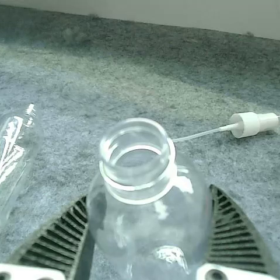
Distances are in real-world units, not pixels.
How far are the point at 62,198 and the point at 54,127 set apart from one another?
0.271 ft

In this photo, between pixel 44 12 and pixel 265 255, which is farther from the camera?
pixel 44 12

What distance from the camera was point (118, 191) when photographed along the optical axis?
9.1cm

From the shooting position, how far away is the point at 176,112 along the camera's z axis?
10.88 inches

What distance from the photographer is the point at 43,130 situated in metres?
0.259

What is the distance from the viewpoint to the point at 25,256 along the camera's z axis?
3.30 inches

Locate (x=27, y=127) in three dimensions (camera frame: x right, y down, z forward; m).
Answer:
(-0.108, -0.012, 0.249)

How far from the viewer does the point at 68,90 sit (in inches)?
12.02

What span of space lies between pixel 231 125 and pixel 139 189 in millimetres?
182

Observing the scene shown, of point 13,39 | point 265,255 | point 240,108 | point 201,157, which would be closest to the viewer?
point 265,255

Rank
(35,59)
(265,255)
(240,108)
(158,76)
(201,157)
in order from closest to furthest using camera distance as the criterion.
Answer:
(265,255)
(201,157)
(240,108)
(158,76)
(35,59)

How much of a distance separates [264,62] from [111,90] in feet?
0.652

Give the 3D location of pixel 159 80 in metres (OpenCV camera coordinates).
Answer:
(0.023, -0.071, 0.315)

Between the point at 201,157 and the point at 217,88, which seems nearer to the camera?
the point at 201,157

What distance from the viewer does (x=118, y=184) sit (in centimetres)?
8.9

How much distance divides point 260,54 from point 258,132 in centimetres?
15.7

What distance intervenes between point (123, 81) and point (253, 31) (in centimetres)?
21.4

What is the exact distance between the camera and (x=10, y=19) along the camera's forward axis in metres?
0.442

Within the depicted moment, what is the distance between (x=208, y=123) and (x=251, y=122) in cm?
4.1

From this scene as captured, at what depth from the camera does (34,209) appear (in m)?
0.202

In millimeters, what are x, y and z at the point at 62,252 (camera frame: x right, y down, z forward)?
(-26, 39, 89)

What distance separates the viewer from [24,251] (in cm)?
8.5

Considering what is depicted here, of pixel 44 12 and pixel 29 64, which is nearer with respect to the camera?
pixel 29 64
